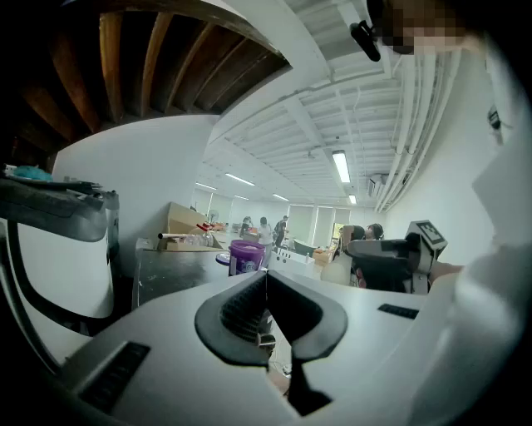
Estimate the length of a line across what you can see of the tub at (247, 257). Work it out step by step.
Actual span: about 13.8 cm
Edge pixels: (230, 257), (263, 257)
Span in the image = 263 - 230 = 33 px
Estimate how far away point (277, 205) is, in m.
5.24
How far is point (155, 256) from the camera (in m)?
0.49
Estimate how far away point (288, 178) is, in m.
4.04
